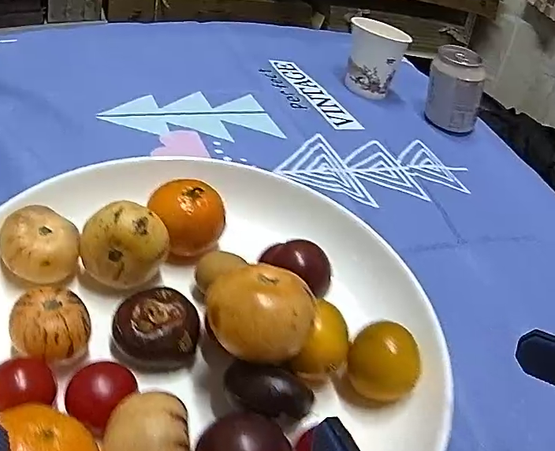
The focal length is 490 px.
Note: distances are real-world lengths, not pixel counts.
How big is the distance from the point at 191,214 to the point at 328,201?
3.54 inches

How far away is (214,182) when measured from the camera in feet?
1.019

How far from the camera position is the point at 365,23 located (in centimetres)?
54.3

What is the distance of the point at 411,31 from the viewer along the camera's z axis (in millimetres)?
1516

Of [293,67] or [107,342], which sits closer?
[107,342]

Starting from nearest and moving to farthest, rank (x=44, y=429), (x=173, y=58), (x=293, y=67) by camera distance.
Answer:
(x=44, y=429) < (x=173, y=58) < (x=293, y=67)

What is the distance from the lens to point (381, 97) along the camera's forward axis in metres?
0.571

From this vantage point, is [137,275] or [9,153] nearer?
[137,275]

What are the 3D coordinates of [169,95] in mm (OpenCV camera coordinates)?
(-102, -131, 463)

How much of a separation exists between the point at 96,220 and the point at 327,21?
1.389m

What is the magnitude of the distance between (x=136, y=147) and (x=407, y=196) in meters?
0.230

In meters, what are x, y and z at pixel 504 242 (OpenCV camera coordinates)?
(0.201, 0.008, 0.394)

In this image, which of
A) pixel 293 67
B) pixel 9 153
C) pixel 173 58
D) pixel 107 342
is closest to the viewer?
pixel 107 342

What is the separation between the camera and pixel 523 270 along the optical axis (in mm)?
371

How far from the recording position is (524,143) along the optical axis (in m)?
1.214

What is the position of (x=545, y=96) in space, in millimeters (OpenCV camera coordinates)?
(980, -483, 1514)

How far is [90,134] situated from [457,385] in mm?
336

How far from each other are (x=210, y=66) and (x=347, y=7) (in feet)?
3.423

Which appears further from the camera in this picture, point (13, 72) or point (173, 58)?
point (173, 58)

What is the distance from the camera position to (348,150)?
1.475ft

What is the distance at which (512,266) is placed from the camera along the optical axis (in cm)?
37.2

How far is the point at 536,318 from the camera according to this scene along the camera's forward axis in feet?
1.083

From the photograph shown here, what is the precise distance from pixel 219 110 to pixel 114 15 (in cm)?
104.3
